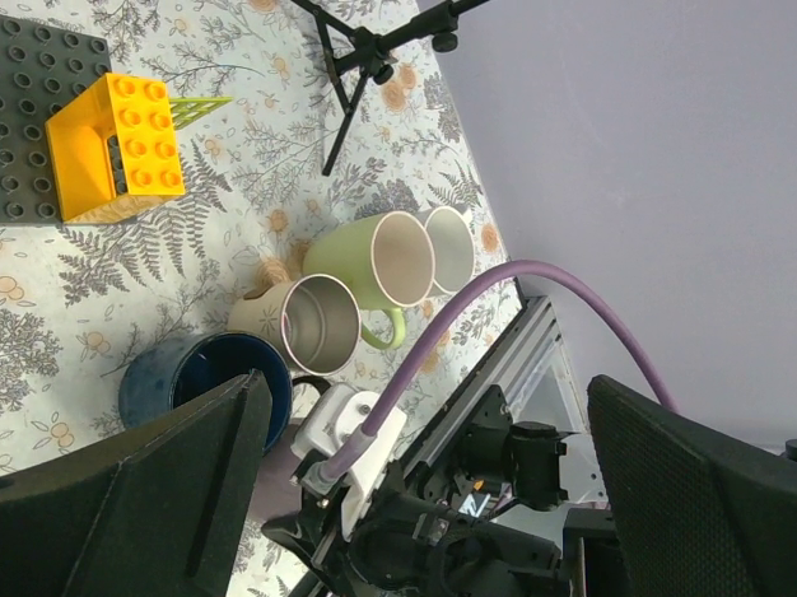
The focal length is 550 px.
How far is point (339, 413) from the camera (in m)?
0.284
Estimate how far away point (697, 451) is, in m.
0.089
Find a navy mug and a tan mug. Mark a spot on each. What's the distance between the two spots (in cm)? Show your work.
Navy mug: pixel (166, 362), depth ≈ 34.0 cm
Tan mug: pixel (304, 317), depth ≈ 46.9 cm
Offset across the image ≈ 6.3 cm
Depth offset = 46.9 − 34.0 = 12.9 cm
Straight-line distance = √(offset across the image² + depth offset²) = √(6.3² + 12.9²) = 14.4 cm
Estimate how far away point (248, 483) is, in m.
0.133
